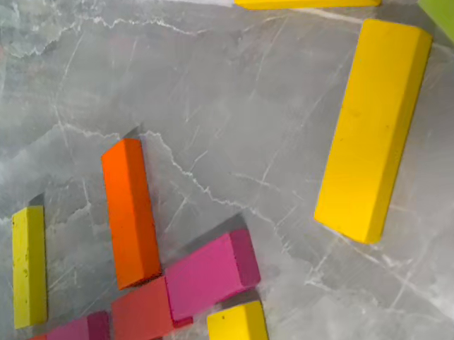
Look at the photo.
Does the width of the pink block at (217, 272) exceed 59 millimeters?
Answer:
No.
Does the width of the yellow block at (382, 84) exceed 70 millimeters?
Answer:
No.
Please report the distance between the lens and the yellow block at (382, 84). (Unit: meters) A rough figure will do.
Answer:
0.21
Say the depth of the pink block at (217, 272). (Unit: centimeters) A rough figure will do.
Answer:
26
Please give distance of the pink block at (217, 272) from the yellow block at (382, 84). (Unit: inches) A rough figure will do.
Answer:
5
